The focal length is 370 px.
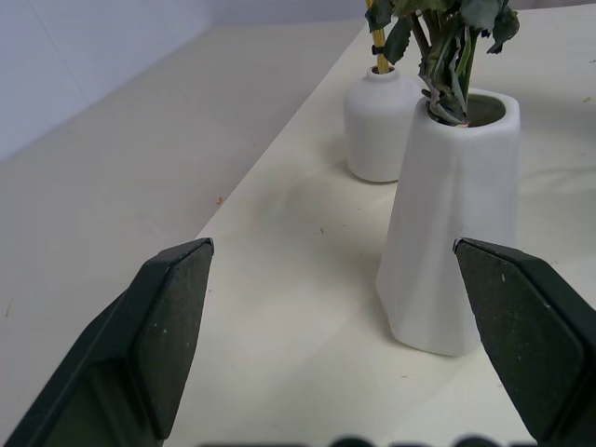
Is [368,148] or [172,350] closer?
[172,350]

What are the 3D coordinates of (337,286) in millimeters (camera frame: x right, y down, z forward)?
(27, 42, 257)

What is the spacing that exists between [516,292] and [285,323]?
18.3 cm

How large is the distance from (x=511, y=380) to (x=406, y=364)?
14.3cm

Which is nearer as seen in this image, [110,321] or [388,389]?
[110,321]

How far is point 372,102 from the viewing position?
0.961 feet

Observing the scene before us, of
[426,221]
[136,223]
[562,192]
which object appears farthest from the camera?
[136,223]

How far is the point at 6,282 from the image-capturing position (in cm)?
32.4

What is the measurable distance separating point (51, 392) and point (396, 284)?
0.16 metres

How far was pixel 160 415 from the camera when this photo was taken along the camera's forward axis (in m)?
0.07

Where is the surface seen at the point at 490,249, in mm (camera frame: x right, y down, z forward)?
(46, 6, 88)

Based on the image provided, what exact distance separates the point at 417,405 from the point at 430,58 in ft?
0.57

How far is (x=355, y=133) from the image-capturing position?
1.014ft

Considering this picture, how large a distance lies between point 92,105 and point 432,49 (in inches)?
26.23

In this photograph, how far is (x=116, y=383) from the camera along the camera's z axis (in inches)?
2.30

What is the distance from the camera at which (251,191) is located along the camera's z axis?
36.0 cm

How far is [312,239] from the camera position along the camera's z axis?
11.76 inches

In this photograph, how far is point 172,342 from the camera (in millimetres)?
72

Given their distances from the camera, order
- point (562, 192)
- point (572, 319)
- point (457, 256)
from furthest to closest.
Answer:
point (562, 192) > point (457, 256) > point (572, 319)

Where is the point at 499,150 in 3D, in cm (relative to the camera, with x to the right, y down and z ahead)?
(7.6, -2.9, 13.8)

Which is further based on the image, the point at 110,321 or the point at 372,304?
the point at 372,304

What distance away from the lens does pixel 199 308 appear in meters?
0.09

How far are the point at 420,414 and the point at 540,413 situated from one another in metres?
0.14
